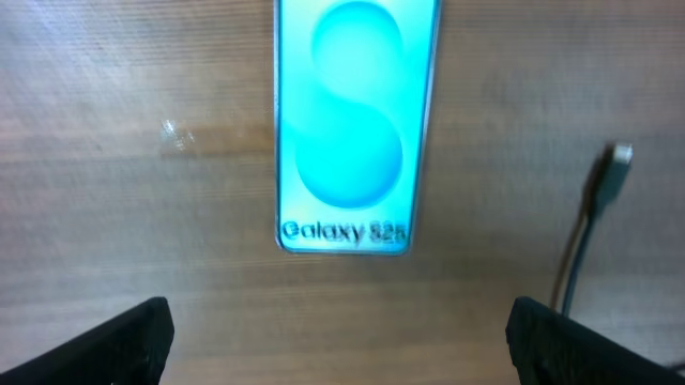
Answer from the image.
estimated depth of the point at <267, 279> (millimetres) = 193
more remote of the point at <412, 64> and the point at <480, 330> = point at <480, 330>
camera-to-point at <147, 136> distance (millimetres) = 167
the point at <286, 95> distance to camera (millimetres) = 158
